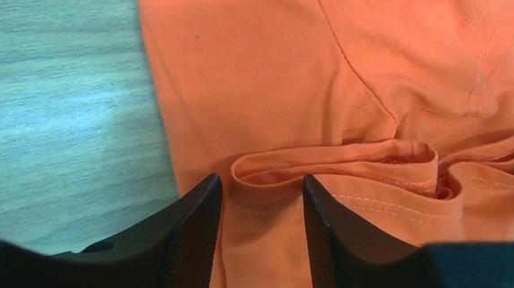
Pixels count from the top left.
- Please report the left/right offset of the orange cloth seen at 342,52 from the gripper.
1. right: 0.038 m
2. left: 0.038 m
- 1
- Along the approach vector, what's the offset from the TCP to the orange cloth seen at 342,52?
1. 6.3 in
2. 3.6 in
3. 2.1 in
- 3
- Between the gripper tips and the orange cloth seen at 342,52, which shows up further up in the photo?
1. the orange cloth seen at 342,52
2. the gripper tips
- 1
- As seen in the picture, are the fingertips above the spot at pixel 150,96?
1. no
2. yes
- 1
